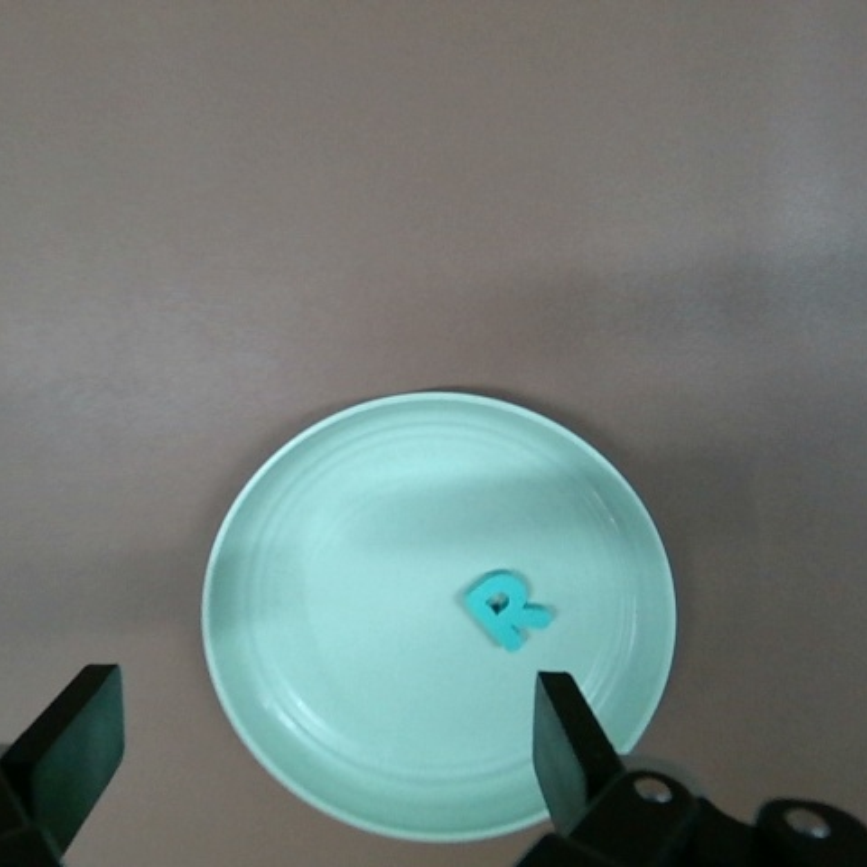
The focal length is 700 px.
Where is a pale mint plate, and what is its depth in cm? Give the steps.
Pixel: (438, 550)
Opposite edges: (257, 755), (615, 472)
Apparent span = √((615 − 257)² + (755 − 472)²) = 456 px
Real span ≈ 19.8 cm
Depth = focal length × real span / apparent span = 700 × 19.8 / 456 = 30.4 cm
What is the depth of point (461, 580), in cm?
31.6
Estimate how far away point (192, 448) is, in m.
0.323
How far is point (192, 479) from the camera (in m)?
0.325
